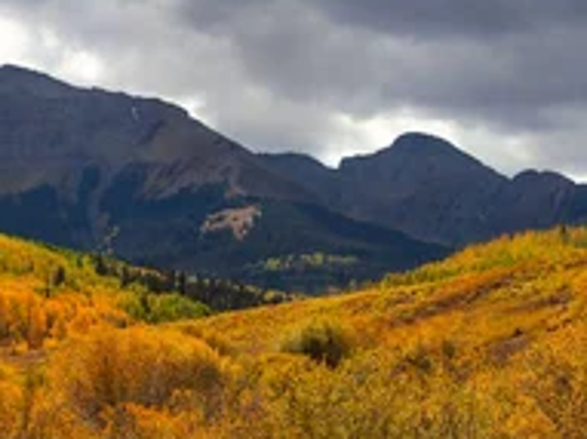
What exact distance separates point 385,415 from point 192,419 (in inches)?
1004

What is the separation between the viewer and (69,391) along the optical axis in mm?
62433

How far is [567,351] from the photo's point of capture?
2124 centimetres

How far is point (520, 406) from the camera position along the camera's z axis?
894 inches

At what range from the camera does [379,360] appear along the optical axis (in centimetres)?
2354

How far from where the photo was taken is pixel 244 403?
137 feet

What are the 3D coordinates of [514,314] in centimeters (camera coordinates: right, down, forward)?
(1405, 613, 7607)

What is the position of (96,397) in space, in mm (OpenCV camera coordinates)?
(-10560, 9553, 61977)

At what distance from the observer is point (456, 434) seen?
22066mm

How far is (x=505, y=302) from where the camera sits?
266ft

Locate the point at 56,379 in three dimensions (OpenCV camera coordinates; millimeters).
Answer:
(-13171, 8879, 64164)

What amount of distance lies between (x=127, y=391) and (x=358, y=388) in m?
42.0

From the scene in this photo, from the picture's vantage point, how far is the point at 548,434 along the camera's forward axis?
2145cm

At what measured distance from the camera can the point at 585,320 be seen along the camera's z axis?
2215cm
